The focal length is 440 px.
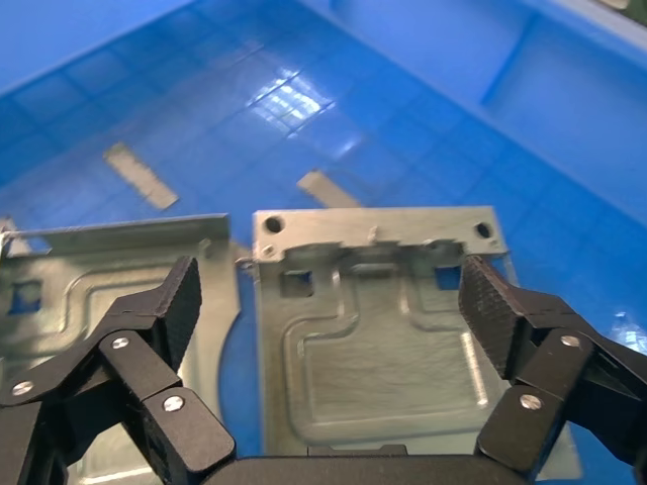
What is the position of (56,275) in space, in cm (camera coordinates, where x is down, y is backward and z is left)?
(1.6, -20.6, 12.9)

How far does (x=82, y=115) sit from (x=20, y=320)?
14.2cm

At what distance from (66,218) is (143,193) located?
44 millimetres

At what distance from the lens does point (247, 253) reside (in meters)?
0.240

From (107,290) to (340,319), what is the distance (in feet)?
0.374

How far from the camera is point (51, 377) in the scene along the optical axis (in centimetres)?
9.0

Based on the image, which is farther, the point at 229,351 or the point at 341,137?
the point at 341,137

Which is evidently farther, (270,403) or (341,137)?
(341,137)

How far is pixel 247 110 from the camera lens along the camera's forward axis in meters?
0.297

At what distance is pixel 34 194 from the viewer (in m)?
0.248

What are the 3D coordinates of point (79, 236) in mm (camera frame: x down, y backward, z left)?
(-3, -208, 118)

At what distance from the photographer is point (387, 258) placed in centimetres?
23.6

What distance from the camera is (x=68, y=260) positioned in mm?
211

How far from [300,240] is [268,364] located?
0.201ft

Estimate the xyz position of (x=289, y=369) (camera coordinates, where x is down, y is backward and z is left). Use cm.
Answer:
(5.9, -20.5, 1.6)

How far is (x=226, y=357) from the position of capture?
0.700 ft

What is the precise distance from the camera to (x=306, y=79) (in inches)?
12.38

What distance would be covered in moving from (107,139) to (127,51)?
7.2 cm

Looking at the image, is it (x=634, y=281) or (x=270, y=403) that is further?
(x=634, y=281)

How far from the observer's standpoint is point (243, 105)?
29.8 centimetres

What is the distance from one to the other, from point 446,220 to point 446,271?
28mm
